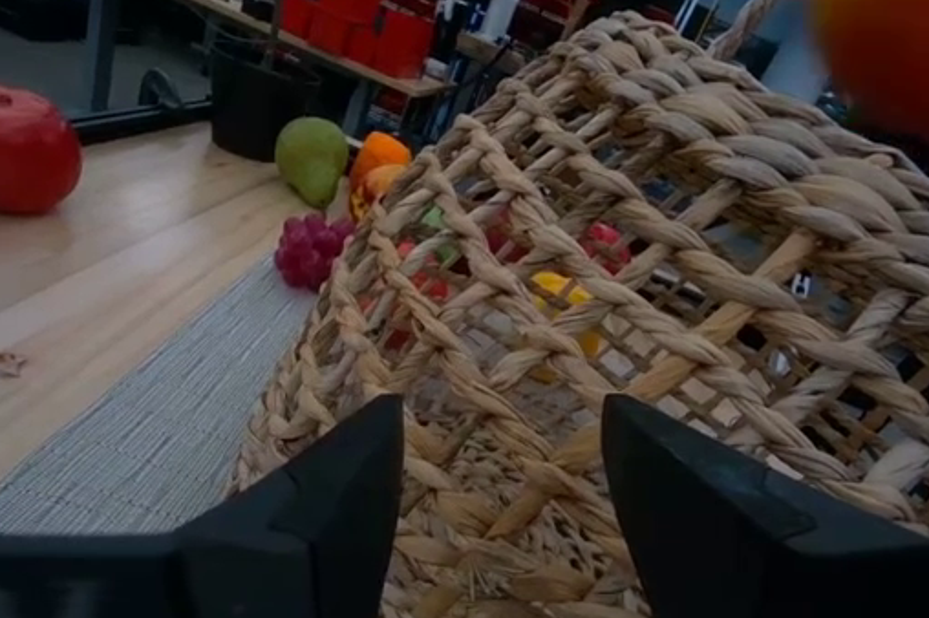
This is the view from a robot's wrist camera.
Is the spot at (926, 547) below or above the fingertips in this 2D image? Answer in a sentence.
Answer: The spot at (926, 547) appears below the fingertips in the 2D image.
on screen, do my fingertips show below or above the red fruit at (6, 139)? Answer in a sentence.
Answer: In the picture, the fingertips are below the red fruit at (6, 139).
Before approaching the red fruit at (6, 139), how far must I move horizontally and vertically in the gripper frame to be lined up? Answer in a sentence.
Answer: Move the gripper 29.8 cm to the left and 3.4 cm up.
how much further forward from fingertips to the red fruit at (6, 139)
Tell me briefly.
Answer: Approximately 29.1 cm.
